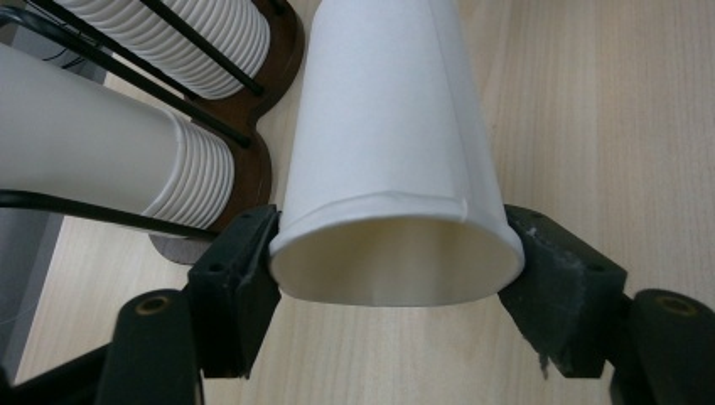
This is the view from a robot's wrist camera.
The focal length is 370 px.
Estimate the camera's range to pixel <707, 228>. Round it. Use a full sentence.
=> The scene depth at pixel <707, 228> is 14 centimetres.
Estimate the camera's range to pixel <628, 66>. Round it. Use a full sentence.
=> The scene depth at pixel <628, 66> is 17 centimetres.
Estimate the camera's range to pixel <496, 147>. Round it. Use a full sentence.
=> The scene depth at pixel <496, 147> is 19 centimetres.
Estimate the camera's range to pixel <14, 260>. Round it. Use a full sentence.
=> The scene depth at pixel <14, 260> is 141 centimetres.
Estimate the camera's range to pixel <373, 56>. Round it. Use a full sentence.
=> The scene depth at pixel <373, 56> is 8 centimetres.
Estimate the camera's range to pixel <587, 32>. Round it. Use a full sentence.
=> The scene depth at pixel <587, 32> is 18 centimetres.
